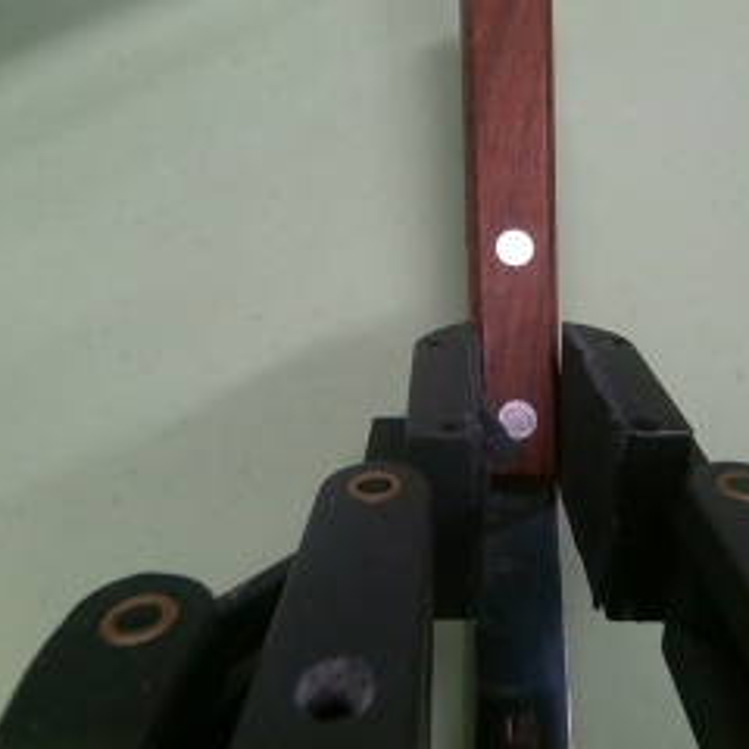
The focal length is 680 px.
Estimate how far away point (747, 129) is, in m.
0.152
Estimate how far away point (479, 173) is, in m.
0.098
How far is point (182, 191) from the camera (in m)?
0.116
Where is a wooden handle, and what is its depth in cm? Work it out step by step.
Position in the image: (500, 273)
Opposite edges: (470, 239), (554, 237)
Span in pixels = √((554 - 470)² + (239 - 237)²) = 84 px
Actual span ≈ 1.2 cm
Depth = focal length · actual span / span in pixels = 680 · 1.2 / 84 = 9.7 cm
